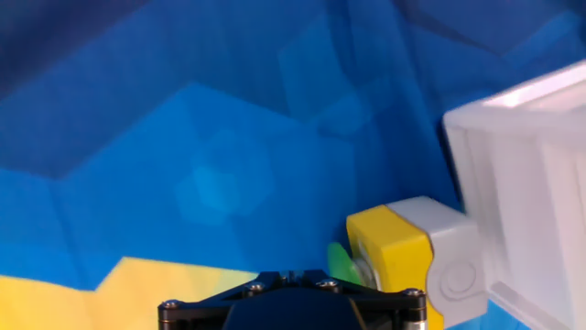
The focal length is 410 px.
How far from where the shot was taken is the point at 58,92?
0.258 metres

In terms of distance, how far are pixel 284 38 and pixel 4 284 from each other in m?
0.247

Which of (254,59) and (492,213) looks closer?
(254,59)

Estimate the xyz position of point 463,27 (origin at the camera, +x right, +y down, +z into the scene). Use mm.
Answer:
(126, -107, 312)

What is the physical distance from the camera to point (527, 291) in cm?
31.1

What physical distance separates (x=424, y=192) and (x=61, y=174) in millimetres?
257

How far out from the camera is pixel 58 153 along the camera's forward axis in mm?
264

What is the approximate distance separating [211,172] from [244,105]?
0.052 meters

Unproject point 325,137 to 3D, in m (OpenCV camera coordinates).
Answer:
(0.021, -0.024, 0.304)

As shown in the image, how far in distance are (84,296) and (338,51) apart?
24.4 centimetres

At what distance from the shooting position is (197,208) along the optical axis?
0.292 m

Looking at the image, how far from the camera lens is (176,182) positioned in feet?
0.936

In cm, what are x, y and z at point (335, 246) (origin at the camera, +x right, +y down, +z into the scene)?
(2.9, 5.5, 30.5)

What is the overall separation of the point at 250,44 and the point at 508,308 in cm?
28.5

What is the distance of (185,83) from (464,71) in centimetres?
20.9

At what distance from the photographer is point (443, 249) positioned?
260 mm

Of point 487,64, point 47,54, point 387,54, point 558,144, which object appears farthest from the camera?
point 487,64

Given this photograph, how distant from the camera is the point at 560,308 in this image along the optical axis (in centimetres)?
27.7

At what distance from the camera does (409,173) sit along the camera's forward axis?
0.321 metres

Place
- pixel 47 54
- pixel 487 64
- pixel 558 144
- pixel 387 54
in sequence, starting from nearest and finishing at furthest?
pixel 558 144, pixel 47 54, pixel 387 54, pixel 487 64

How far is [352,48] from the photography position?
294mm

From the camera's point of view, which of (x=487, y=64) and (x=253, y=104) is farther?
(x=487, y=64)

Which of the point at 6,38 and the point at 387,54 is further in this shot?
the point at 387,54
